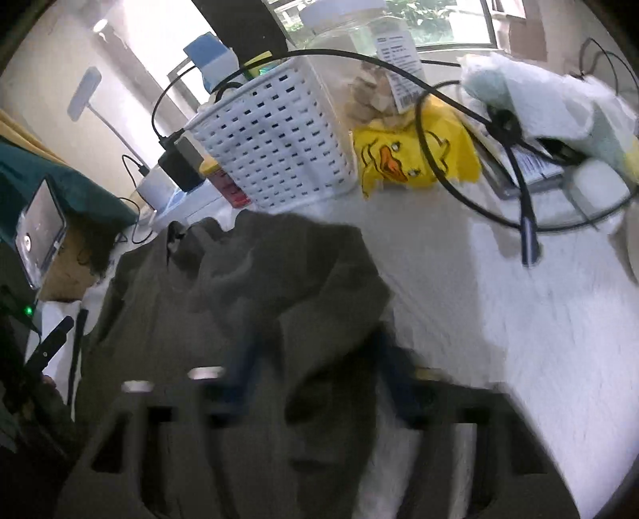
Q1. How far is the point at 491,180 from the point at 175,252, in inches? Format: JSON
A1. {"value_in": 12.1}

Q2. Please verify whether the lens is less than 30 inches from the point at 199,93. Format: JSON
A2. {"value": false}

Q3. Estimate depth: the point at 285,67. I need it in inches. Format: JSON
A3. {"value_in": 4.2}

Q4. What's the camera depth reading for the point at 491,180, in inches? Format: JSON
A4. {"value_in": 5.1}

Q5. Which is closer: the point at 175,252, the point at 429,147? Format: JSON
A5. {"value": "point at 429,147"}

Q6. What's the depth to the point at 241,153, in inches? Format: JSON
A6. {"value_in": 6.3}

Q7. How much distance lies between the point at 241,153 and the point at 364,193, point to point, in inches? Format: JSON
A7. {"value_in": 3.7}

